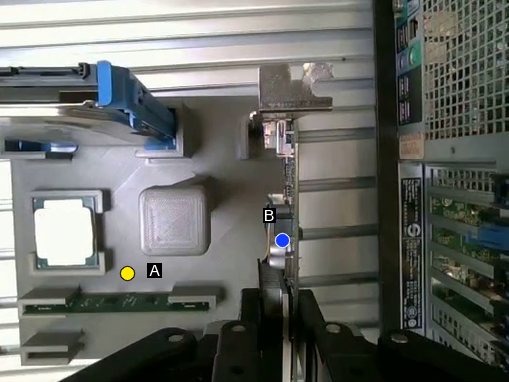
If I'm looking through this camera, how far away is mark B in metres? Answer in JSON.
{"value_m": 0.148}

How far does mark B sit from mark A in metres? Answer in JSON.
{"value_m": 0.189}

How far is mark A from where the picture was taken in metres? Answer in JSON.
{"value_m": 0.294}

